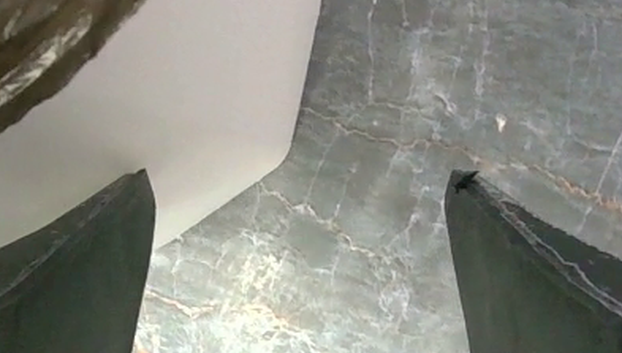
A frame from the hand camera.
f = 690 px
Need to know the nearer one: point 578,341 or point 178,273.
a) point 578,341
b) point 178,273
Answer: a
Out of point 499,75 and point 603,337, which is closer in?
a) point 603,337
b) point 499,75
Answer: a
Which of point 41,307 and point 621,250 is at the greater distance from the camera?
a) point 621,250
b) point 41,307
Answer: a
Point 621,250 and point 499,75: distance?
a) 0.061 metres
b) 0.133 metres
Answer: a
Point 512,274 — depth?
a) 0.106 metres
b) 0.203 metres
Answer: a
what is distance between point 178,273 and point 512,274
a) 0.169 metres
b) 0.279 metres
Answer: a
